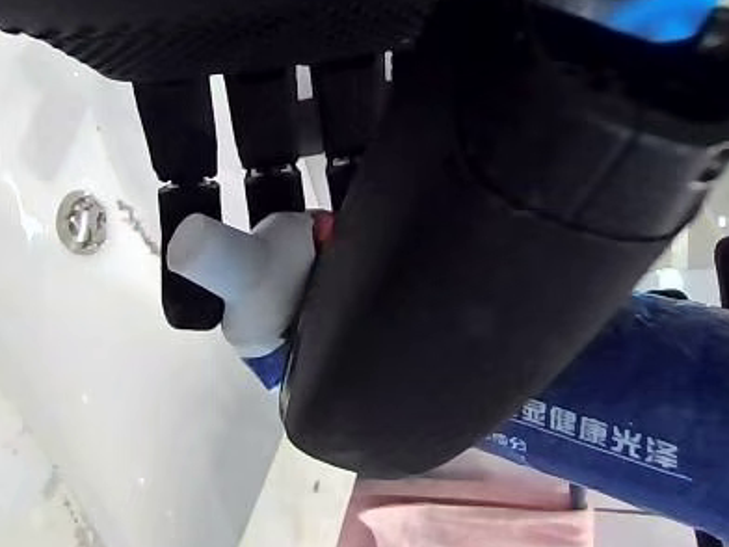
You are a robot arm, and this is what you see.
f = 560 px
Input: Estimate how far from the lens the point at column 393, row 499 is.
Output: 0.747 m
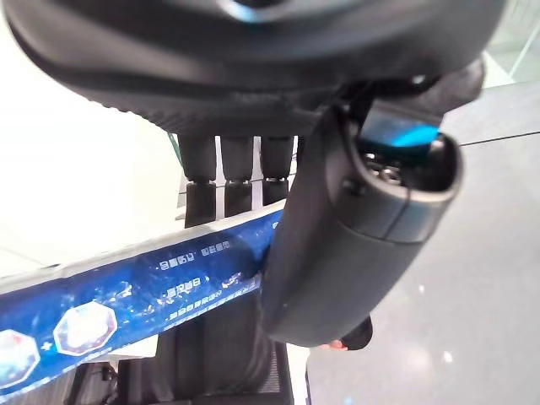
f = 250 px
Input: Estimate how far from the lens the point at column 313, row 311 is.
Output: 0.080 m
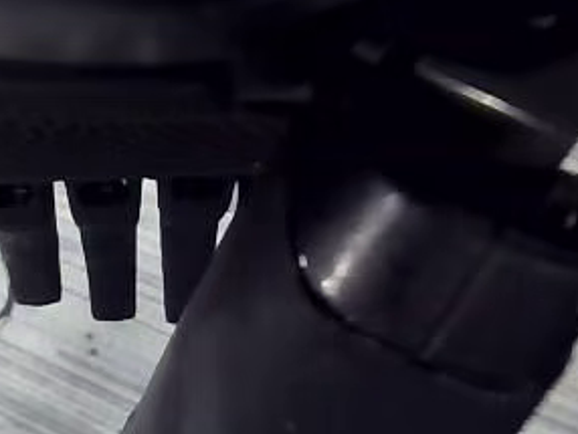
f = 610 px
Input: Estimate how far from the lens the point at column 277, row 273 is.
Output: 0.067 m
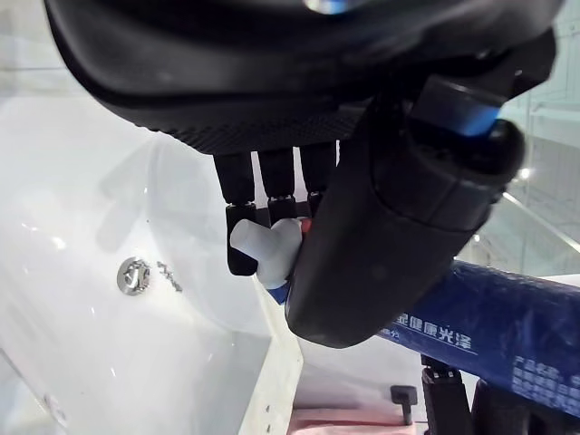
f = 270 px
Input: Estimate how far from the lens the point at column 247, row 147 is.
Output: 0.091 m
